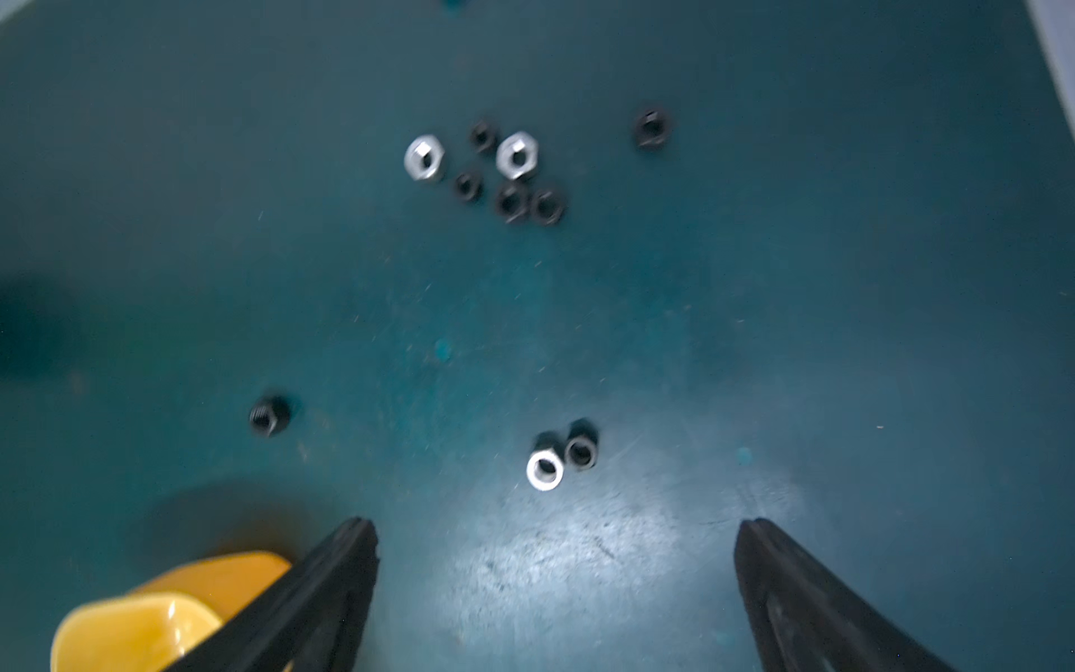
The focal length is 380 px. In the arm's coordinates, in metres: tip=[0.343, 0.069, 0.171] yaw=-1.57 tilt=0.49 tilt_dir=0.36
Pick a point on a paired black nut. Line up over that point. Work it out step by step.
Paired black nut: pixel (270, 414)
Going straight down, the gripper lands at: (587, 409)
Offset right in the image: about -0.241 m
Offset up in the image: about -0.013 m
Image right, in the arm's axes = (cos(yaw), sin(yaw)) = (cos(-1.57), sin(-1.57)) = (0.001, -1.000)
Image up, in the arm's axes = (-sin(yaw), cos(yaw)) = (1.000, 0.001)
Move = offset right * image right + offset up * image up = -0.241 * (0.001, -1.000) + (-0.013) * (1.000, 0.001) = (-0.013, 0.241) m
New position = tip + move = (0.343, 0.069) + (-0.013, 0.241) = (0.330, 0.310) m
Distance to move = sqrt((-0.013)^2 + 0.241^2) = 0.241 m
Lined up to begin with (within 0.02 m)? 0.241 >= 0.02, so no
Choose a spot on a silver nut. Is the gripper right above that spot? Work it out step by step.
Silver nut: pixel (517, 152)
Going straight down, the gripper lands at: (587, 409)
Offset right in the image: about -0.048 m
Offset up in the image: about 0.160 m
Image right, in the arm's axes = (cos(yaw), sin(yaw)) = (cos(-1.57), sin(-1.57)) = (0.001, -1.000)
Image up, in the arm's axes = (-sin(yaw), cos(yaw)) = (1.000, 0.001)
Move = offset right * image right + offset up * image up = -0.048 * (0.001, -1.000) + 0.160 * (1.000, 0.001) = (0.160, 0.048) m
New position = tip + move = (0.343, 0.069) + (0.160, 0.048) = (0.503, 0.117) m
Distance to move = sqrt(0.160^2 + 0.048^2) = 0.167 m
Lined up (within 0.02 m)? 0.167 >= 0.02, so no
